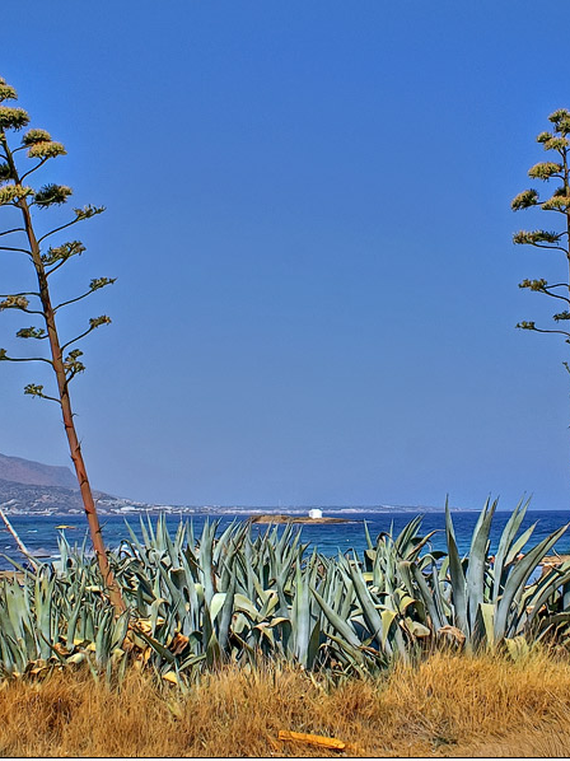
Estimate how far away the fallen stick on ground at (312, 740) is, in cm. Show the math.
Edge pixels: (277, 734), (347, 746)
Actual size: about 40.3 cm
Size in pixels = sqrt((347 - 277)^2 + (746 - 734)^2) = 71 px
Focal length: about 950 px
Depth = focal length * actual size / size in pixels = 950 * 40.3 / 71 = 539.2 cm
